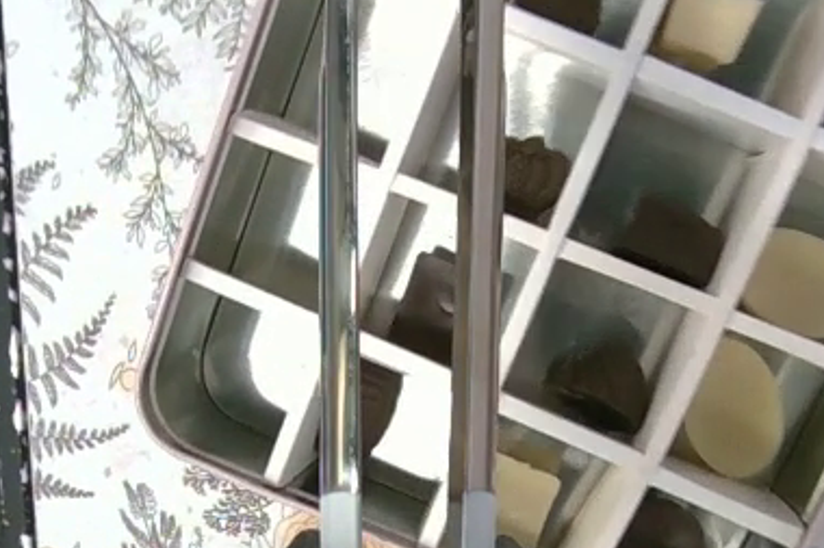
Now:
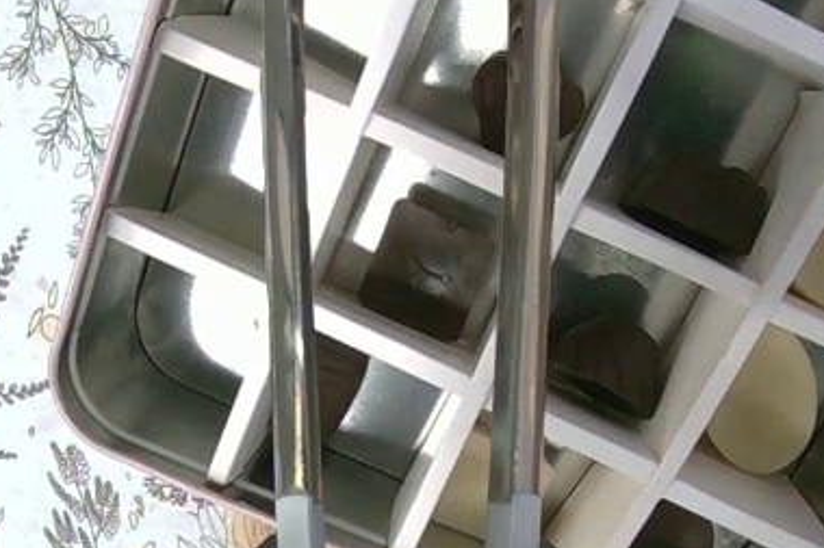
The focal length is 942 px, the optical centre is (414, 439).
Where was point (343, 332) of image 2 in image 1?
[380, 356]
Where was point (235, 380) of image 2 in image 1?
[280, 414]
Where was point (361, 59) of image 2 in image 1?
[384, 142]
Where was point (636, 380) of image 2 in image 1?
[626, 394]
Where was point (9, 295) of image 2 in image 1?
[96, 352]
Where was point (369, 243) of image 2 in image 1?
[397, 293]
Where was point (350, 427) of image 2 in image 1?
[383, 453]
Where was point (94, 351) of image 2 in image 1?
[168, 385]
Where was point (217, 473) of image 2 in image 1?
[271, 478]
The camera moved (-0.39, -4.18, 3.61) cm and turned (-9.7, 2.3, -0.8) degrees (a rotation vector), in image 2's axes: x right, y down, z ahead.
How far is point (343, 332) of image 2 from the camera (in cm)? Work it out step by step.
Match in image 1: (380, 356)
Lens distortion: small
Corrected for the turn = (380, 356) rotated by (9.7, -2.3, 0.8) degrees = (343, 190)
Shift in y = 190 - 332 = -142 px
Pixels from centre = 190 - 439 = -249 px
Depth = (focal length * move down - pixels from centre * move ahead) / shift = (942 * (-4.18) - (-249) * 3.61) / (-142) = (-3937.56 - (-898.89)) / (-142) = -3038.67 / (-142) = 21.4 cm
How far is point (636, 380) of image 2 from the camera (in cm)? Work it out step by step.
Match in image 1: (626, 394)
Lens distortion: small
Corrected for the turn = (626, 394) rotated by (9.7, -2.3, 0.8) degrees = (593, 235)
Shift in y = 235 - 380 = -145 px
Pixels from centre = 235 - 439 = -204 px
Depth = (focal length * move down - pixels from centre * move ahead) / shift = (942 * (-4.18) - (-204) * 3.61) / (-145) = (-3937.56 - (-736.44)) / (-145) = -3201.12 / (-145) = 22.1 cm
